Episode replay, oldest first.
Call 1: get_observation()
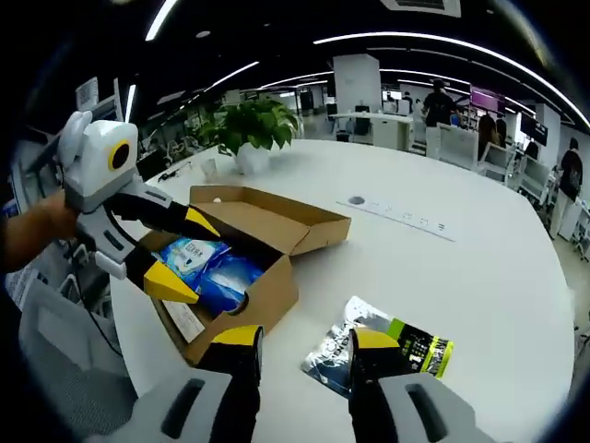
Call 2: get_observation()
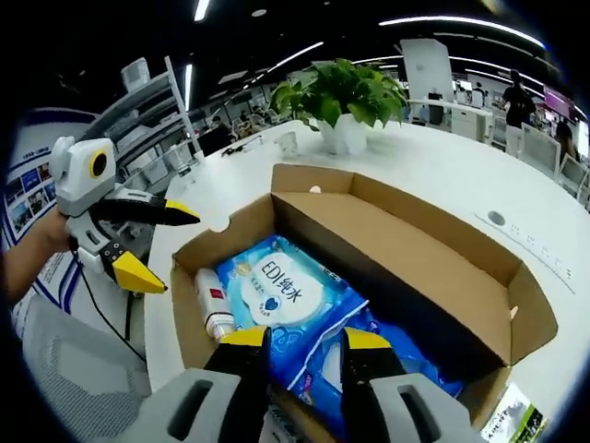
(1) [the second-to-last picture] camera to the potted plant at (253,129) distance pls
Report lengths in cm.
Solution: Roughly 56.7 centimetres.
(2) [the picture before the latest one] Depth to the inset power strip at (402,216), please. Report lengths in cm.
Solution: I'd estimate 39.0 centimetres.
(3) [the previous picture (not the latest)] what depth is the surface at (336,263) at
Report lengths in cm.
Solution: I'd estimate 31.1 centimetres.
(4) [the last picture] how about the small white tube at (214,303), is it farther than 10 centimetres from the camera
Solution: yep
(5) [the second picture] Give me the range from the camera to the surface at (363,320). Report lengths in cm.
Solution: It's about 13.4 centimetres away.
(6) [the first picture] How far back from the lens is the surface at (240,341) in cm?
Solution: Estimated at 8.3 centimetres.
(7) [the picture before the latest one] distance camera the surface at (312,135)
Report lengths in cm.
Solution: The camera is 449.3 centimetres from the surface at (312,135).
